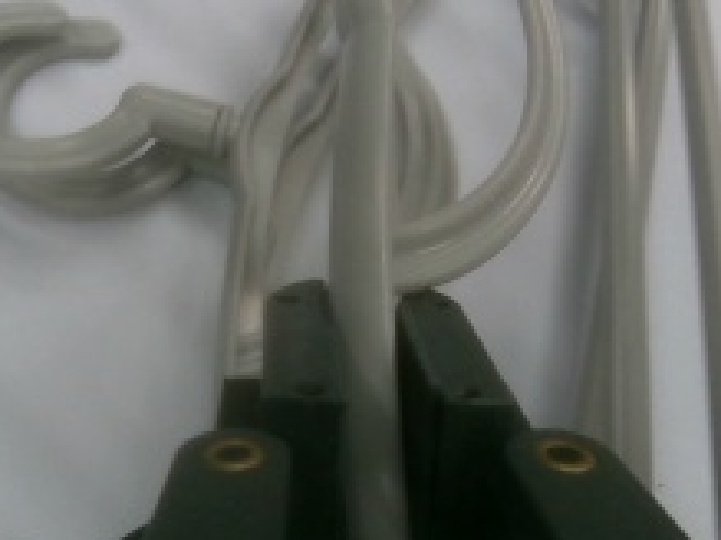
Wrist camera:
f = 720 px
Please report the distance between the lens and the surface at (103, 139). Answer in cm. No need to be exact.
Its depth is about 17 cm.
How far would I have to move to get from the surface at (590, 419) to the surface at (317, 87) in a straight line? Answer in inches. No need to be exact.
Estimated: 5 in.
